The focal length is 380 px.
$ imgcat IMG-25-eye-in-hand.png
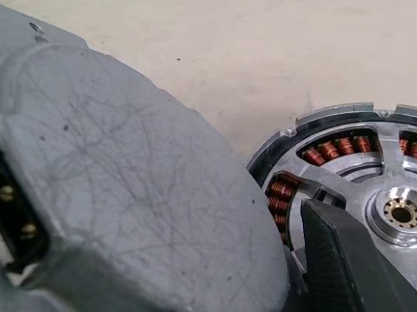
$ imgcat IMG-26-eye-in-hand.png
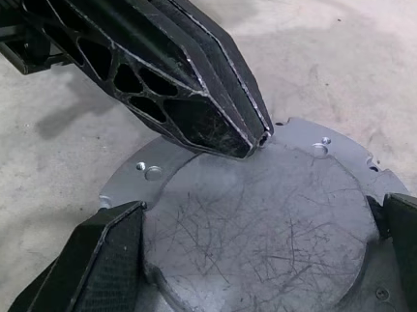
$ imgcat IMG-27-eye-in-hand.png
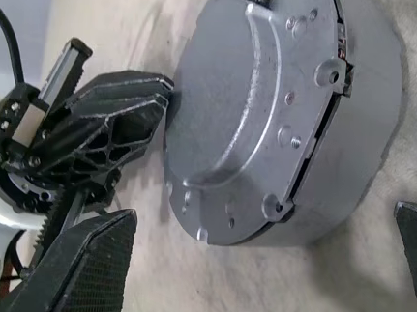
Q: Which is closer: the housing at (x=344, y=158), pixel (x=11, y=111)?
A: housing at (x=344, y=158)
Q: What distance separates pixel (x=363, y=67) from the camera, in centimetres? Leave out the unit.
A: 9.6
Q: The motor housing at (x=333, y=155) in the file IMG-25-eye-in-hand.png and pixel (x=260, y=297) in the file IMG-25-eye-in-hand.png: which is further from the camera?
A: motor housing at (x=333, y=155) in the file IMG-25-eye-in-hand.png
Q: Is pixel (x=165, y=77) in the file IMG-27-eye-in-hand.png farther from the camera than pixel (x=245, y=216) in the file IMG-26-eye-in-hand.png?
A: yes
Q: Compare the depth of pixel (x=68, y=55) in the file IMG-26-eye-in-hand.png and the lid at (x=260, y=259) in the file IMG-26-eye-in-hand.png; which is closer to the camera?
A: lid at (x=260, y=259) in the file IMG-26-eye-in-hand.png
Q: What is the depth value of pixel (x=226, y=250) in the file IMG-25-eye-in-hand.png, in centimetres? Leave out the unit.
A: 6.2
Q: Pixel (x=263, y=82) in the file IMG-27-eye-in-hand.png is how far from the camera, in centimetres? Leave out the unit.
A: 10.5
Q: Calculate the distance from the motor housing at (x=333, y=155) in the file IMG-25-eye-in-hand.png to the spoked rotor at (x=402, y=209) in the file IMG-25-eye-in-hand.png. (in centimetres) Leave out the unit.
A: 3.0
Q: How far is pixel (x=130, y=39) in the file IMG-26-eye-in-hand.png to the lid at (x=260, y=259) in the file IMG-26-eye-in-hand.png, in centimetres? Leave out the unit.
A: 6.0
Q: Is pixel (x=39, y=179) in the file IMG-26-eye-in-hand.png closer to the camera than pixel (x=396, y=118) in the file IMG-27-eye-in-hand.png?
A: no
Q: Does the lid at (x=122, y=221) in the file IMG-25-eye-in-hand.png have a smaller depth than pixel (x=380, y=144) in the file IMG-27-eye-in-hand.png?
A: yes
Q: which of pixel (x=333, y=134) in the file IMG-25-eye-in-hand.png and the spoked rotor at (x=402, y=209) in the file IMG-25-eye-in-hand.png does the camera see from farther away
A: pixel (x=333, y=134) in the file IMG-25-eye-in-hand.png
